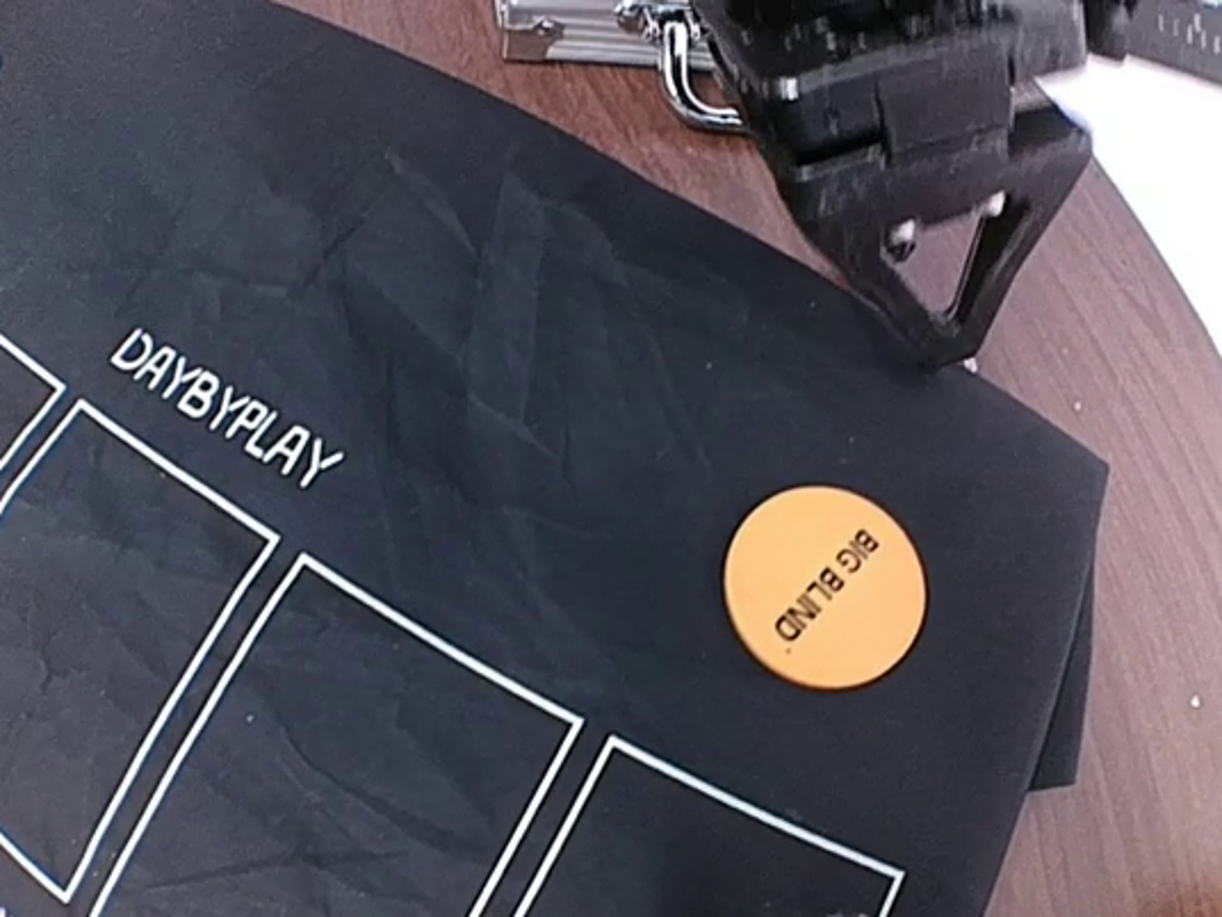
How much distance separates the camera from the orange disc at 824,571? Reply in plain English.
The z-distance from the camera to the orange disc at 824,571 is 18.2 cm.
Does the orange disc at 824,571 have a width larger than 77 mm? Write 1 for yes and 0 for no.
0
